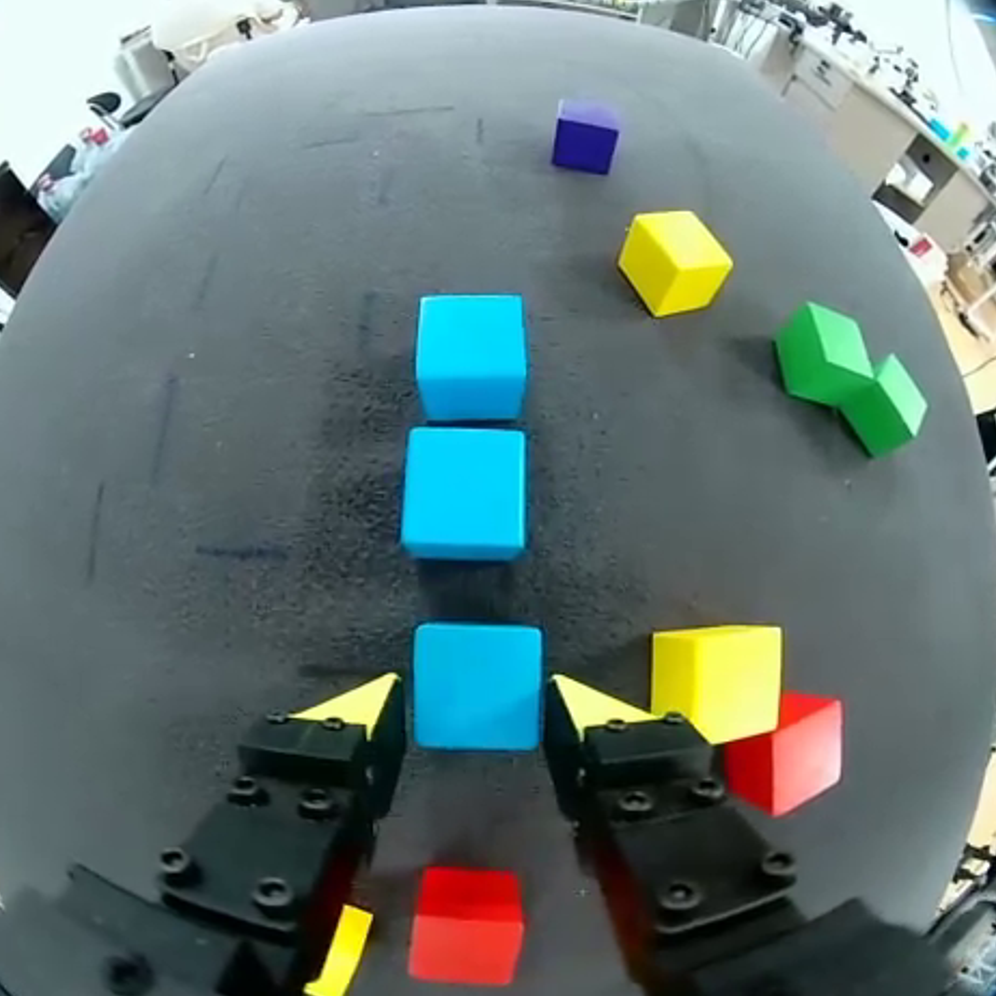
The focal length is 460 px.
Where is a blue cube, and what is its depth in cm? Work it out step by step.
Pixel: (479, 673)
Opposite edges: (414, 686), (540, 686)
Apparent span = 540 - 414 = 126 px
Actual span ≈ 2.9 cm
Depth = focal length * actual span / apparent span = 460 * 2.9 / 126 = 10.6 cm
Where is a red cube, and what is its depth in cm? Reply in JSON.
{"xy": [781, 768], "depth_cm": 9.4}
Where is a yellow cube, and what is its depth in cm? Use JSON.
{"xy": [675, 261], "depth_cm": 13.1}
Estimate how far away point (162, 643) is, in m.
0.13
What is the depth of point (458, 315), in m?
0.12
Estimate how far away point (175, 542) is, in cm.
13.8
